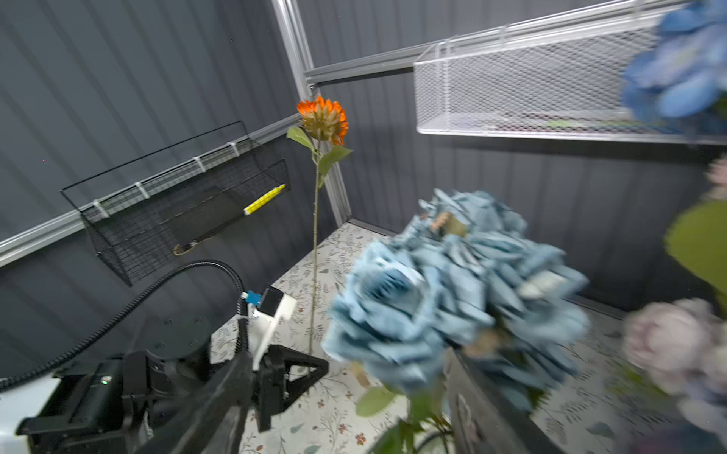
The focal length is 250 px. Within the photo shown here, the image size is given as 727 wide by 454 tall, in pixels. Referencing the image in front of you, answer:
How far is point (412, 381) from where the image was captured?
0.379 ft

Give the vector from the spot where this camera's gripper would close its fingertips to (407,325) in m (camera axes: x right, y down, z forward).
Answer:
(0.030, -0.002, 0.031)

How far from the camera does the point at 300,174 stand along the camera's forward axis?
833mm

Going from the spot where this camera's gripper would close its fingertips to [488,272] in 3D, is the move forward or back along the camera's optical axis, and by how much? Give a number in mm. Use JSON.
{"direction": "forward", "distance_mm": 41}

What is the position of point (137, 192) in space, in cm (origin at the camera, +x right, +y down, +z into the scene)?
(-44.3, -5.7, 53.1)

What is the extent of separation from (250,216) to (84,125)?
0.37m

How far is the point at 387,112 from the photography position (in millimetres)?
638

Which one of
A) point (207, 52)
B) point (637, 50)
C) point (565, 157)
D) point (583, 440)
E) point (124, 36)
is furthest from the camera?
point (207, 52)

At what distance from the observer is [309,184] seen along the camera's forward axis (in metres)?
0.87

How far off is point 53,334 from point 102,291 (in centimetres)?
10.1

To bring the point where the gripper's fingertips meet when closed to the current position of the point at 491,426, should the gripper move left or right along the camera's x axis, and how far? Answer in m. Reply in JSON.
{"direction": "right", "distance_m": 0.039}

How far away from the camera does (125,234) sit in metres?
0.54

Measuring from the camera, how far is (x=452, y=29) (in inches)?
17.70

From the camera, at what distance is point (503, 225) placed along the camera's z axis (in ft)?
0.63

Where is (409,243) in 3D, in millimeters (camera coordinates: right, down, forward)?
(42, 15, 181)

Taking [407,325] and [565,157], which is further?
[565,157]

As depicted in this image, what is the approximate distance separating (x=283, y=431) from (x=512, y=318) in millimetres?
489

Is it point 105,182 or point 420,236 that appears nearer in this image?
point 420,236

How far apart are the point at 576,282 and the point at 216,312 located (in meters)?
0.82

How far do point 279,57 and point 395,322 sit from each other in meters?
0.77

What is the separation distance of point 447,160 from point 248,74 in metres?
0.54

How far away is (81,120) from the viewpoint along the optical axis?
466 millimetres

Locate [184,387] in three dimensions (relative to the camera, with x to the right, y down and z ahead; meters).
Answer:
(-0.164, 0.154, 0.252)

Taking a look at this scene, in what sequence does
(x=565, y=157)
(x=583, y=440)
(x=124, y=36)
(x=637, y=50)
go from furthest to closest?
(x=124, y=36) → (x=565, y=157) → (x=583, y=440) → (x=637, y=50)

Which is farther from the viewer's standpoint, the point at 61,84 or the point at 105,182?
the point at 105,182

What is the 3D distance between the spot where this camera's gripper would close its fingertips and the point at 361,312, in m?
0.05

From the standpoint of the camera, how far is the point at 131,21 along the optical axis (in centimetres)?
48.3
